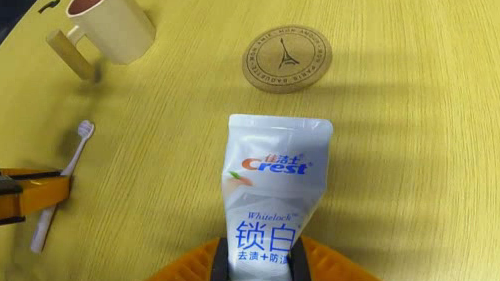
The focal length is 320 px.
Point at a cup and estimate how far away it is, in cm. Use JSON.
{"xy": [106, 13], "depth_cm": 32.6}
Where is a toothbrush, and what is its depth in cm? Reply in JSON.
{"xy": [88, 126], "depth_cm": 33.5}
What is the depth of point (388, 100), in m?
0.270
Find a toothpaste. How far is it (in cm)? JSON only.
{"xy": [275, 158], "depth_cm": 13.8}
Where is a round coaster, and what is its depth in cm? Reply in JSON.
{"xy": [288, 53], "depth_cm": 32.8}
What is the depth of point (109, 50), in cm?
37.1
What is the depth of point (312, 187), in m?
0.130
